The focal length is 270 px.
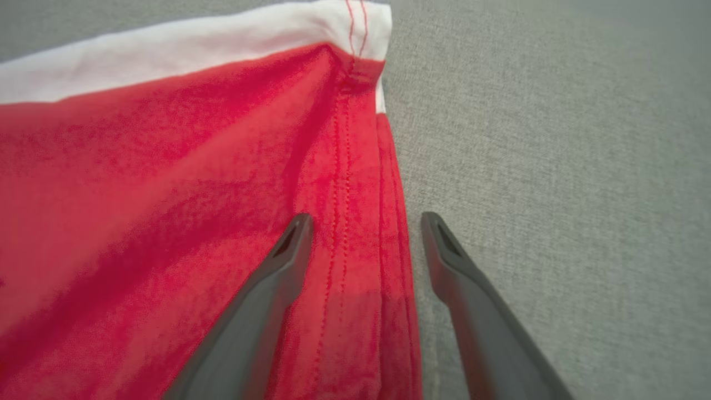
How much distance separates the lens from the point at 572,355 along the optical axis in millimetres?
94

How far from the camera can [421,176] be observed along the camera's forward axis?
11.6cm

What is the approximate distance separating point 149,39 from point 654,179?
0.260m

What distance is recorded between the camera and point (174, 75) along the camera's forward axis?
0.438 ft

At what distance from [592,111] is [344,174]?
13.3 cm

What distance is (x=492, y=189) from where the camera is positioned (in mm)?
116

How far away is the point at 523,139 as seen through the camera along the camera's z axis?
0.126 metres

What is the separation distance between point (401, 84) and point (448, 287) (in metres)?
0.099

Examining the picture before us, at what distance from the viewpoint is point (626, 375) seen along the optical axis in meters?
0.092

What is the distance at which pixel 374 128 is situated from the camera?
0.398ft

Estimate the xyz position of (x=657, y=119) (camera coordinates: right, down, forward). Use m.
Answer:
(0.162, -0.042, 0.137)

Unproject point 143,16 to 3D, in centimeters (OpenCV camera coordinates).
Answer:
(-12.0, -10.4, 14.9)

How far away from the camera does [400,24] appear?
6.04 inches

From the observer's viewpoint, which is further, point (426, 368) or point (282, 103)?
point (282, 103)

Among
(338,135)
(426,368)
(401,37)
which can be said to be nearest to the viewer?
(426,368)

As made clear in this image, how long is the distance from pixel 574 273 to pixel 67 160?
0.707 feet

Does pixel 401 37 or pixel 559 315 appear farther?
pixel 401 37

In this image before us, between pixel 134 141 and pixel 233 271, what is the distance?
7.8 cm

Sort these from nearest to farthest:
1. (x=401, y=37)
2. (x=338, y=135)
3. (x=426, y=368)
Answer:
(x=426, y=368), (x=338, y=135), (x=401, y=37)

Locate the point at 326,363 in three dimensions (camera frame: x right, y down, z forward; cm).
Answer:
(-0.9, 5.2, 8.6)

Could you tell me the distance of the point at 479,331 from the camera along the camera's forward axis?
2.53 inches

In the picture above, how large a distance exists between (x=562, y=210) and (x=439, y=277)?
0.231 ft

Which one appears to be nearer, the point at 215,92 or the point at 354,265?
the point at 354,265
